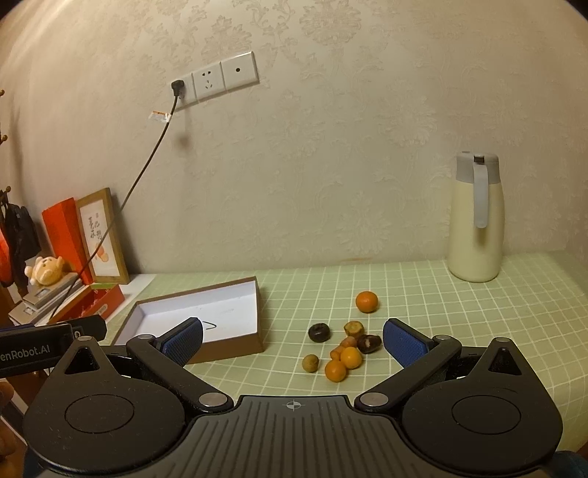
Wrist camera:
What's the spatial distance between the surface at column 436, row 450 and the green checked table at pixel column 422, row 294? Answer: Estimated: 54.1 cm.
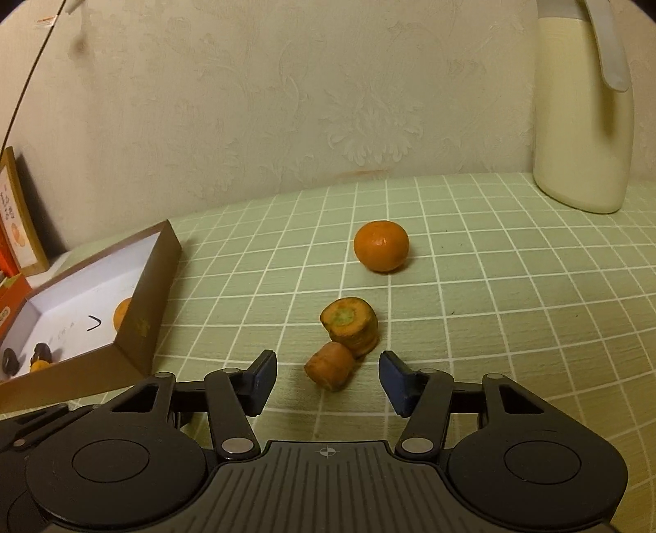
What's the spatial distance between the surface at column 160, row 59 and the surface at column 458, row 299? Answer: Estimated: 49.6 cm.
